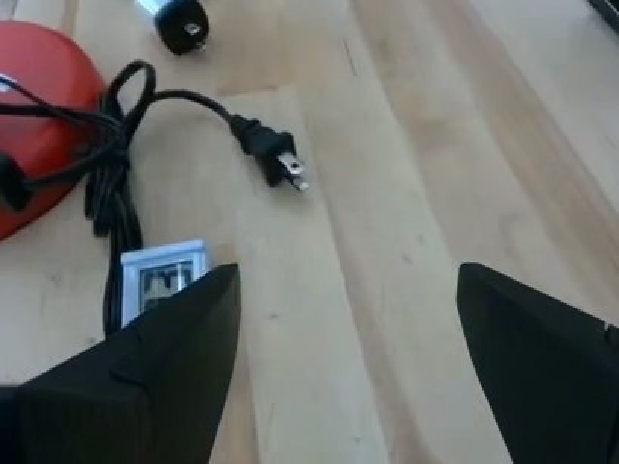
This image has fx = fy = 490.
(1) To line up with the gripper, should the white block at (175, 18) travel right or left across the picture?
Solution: right
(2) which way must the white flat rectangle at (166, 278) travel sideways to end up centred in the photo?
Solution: right
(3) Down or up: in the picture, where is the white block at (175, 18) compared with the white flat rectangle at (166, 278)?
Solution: up
